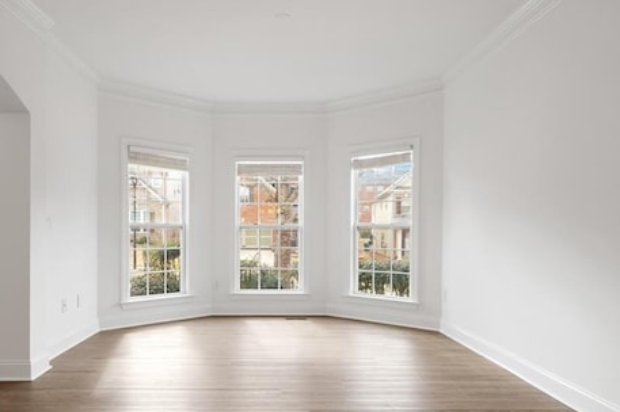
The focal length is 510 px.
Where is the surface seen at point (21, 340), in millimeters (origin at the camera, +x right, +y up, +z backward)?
(-2224, -1037, -3709)

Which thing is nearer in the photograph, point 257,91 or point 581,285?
point 581,285

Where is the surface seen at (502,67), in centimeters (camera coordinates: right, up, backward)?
(161, 116, -450)

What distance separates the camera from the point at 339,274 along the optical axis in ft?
21.6

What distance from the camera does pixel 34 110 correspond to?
12.9 feet

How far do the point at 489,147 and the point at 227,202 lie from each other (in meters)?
3.30

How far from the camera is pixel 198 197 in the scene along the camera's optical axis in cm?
642

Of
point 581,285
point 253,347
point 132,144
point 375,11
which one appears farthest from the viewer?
point 132,144

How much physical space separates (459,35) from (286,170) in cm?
287

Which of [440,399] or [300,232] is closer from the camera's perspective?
[440,399]

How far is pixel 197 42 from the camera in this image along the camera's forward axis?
4.52 metres

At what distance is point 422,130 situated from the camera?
5.94 metres

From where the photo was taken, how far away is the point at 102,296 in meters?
5.49

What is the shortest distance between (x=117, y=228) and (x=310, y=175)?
2.51 m

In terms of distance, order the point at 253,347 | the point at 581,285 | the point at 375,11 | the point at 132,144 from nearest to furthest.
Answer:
the point at 581,285, the point at 375,11, the point at 253,347, the point at 132,144

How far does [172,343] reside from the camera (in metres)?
4.92

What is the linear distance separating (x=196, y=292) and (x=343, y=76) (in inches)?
125

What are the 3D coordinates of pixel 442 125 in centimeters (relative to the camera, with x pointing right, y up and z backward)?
(145, 88, -577)

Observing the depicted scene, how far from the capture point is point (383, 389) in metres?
3.67

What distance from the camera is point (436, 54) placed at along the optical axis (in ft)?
16.5

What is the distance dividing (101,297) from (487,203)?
13.5 ft

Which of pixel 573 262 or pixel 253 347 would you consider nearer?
pixel 573 262

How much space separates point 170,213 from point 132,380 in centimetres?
281
